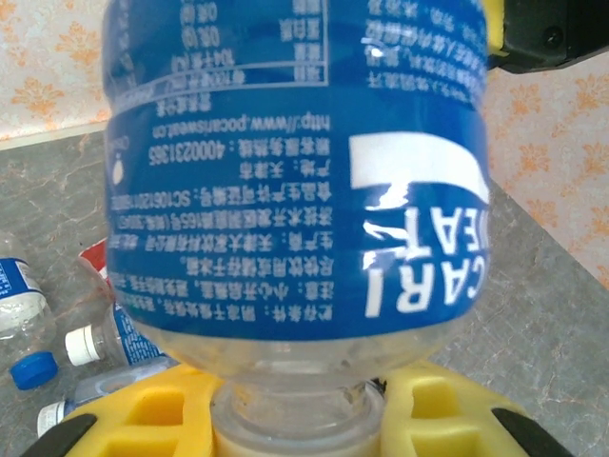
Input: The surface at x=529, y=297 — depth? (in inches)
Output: 18.9 inches or so.
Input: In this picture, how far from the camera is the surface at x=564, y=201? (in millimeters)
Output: Depth: 587 millimeters.
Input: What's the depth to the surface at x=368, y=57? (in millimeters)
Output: Depth: 55 millimeters.
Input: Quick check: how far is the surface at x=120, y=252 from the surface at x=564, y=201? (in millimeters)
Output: About 690 millimeters, straight-line.
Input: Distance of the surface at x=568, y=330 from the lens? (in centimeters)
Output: 46.1 centimeters or so.
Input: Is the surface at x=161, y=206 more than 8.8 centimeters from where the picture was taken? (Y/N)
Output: N
